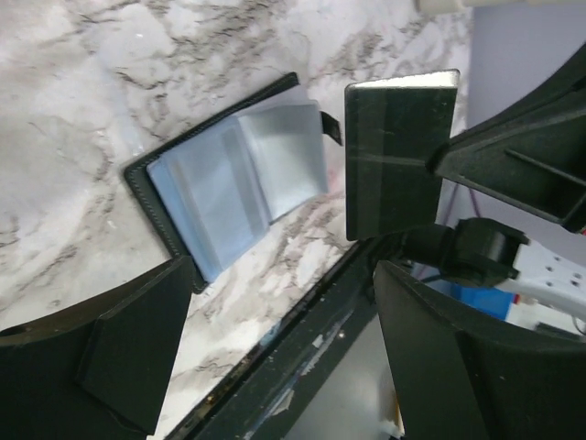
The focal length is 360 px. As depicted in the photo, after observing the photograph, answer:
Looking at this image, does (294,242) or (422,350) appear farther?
(294,242)

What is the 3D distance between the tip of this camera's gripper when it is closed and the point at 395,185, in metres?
0.075

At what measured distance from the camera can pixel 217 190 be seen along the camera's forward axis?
246 mm

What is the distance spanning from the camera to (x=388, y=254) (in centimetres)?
50.3

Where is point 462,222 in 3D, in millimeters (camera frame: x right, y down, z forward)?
(222, -3, 474)

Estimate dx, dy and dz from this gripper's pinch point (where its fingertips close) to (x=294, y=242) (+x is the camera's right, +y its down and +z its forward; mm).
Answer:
(5, -2, 192)

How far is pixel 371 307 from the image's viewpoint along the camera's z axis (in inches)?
20.11

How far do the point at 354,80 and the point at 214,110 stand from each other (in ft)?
0.574

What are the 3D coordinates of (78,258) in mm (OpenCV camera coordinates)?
(-119, 18, 195)

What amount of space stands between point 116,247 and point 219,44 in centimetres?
14.3

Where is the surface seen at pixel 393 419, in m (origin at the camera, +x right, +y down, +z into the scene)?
(0.201, 0.401, 0.732)

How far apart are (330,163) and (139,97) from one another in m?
0.201

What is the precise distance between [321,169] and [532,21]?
496mm

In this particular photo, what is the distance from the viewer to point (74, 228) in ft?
0.623

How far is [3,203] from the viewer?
164 mm

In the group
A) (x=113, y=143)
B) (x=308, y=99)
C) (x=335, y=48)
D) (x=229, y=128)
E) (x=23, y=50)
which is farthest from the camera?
(x=335, y=48)

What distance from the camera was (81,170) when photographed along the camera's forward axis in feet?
0.610

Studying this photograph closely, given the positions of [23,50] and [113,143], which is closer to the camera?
[23,50]

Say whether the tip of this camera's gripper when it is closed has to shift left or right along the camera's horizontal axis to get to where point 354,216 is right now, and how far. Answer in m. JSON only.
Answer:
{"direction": "right", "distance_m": 0.037}

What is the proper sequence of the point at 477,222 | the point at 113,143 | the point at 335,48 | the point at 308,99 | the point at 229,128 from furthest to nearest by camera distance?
the point at 477,222 → the point at 335,48 → the point at 308,99 → the point at 229,128 → the point at 113,143

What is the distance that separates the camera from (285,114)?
272 millimetres

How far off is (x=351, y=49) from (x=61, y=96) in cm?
25.8

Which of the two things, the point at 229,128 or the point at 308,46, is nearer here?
the point at 229,128

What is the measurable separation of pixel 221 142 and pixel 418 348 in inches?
7.52

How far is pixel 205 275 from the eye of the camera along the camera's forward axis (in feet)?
0.827

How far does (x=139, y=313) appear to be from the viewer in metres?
0.100

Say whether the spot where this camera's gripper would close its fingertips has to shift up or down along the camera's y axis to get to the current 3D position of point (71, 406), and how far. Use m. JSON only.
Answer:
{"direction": "down", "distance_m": 0.018}
